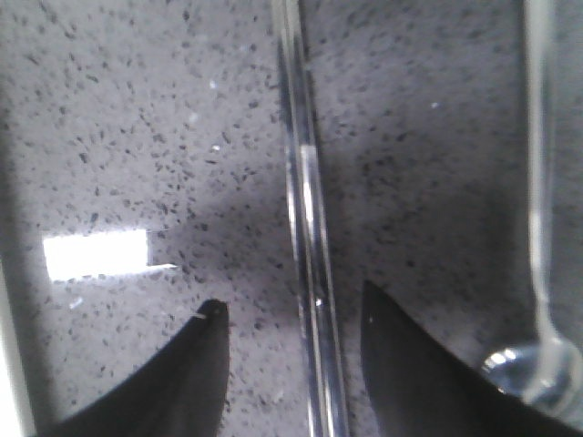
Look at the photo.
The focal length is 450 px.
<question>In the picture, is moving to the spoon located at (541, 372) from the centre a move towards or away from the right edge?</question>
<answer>towards</answer>
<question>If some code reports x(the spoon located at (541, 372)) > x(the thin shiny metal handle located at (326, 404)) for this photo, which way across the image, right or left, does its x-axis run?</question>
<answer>right</answer>
